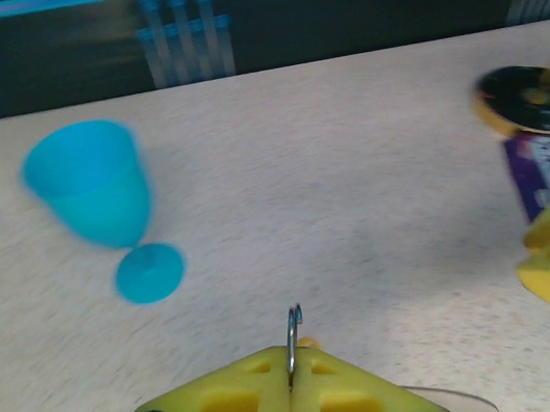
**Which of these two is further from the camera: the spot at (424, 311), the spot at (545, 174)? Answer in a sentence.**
Between the spot at (424, 311) and the spot at (545, 174), the object deeper in the scene is the spot at (545, 174).

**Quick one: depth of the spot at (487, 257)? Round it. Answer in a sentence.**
The distance between the lens and the spot at (487, 257) is 0.40 m.

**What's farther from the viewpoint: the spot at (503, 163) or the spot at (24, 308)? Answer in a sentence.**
Of the spot at (503, 163) and the spot at (24, 308), the one with the larger depth is the spot at (503, 163).

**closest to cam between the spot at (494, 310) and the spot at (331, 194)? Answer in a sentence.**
Measured from the camera, the closer of the spot at (494, 310) and the spot at (331, 194) is the spot at (494, 310).

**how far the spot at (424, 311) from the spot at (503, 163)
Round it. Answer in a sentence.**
The straight-line distance between the spot at (424, 311) and the spot at (503, 163) is 0.24 m.

